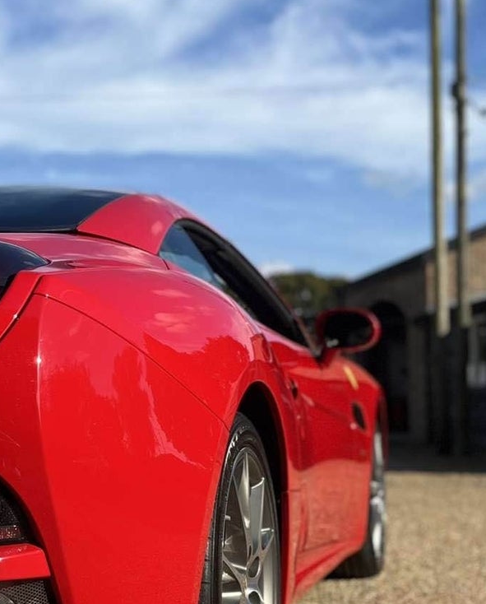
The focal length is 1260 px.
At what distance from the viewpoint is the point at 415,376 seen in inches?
1175

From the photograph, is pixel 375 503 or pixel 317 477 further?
pixel 375 503

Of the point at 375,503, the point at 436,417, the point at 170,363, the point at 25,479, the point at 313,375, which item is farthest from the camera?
the point at 436,417

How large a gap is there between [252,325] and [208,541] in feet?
2.64

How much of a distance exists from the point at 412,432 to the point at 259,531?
28534 mm

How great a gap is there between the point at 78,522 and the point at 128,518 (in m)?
0.13

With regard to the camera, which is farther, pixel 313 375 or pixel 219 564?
pixel 313 375

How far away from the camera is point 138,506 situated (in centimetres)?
228

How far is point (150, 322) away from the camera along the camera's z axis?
2426mm

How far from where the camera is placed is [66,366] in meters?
2.15

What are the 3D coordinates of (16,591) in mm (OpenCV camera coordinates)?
(-379, 483, 2093)

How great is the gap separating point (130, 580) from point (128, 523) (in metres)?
0.10

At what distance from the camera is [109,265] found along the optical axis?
2.49 meters

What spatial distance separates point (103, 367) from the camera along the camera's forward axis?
88.1 inches

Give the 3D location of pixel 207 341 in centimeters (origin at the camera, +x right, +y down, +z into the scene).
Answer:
(-8, 8, 265)

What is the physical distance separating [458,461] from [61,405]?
16510mm

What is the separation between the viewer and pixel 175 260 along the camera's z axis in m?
3.06

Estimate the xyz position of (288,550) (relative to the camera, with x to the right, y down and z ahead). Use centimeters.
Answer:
(11, 63, 323)

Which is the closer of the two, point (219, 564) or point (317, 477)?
point (219, 564)

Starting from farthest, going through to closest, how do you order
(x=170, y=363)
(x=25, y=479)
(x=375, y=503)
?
(x=375, y=503) > (x=170, y=363) > (x=25, y=479)

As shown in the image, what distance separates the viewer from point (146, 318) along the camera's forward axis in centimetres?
242

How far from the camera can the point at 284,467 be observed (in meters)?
3.20

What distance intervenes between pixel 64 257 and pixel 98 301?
158 mm
